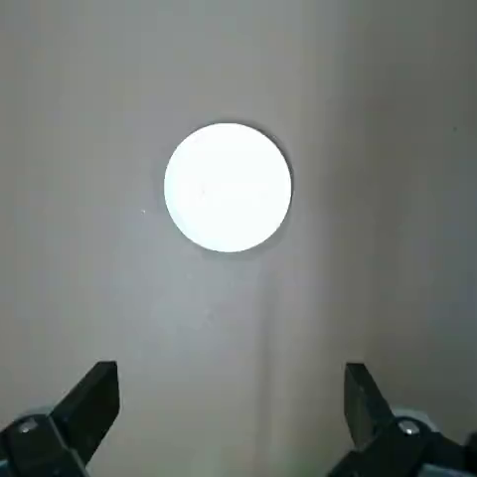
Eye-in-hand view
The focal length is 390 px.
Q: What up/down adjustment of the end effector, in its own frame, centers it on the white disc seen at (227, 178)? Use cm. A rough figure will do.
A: up by 9 cm
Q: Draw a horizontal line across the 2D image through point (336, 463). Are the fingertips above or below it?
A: above
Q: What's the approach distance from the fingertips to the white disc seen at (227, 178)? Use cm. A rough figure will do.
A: 43 cm
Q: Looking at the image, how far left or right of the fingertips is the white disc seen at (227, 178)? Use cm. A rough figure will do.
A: left by 4 cm
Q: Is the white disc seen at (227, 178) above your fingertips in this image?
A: yes
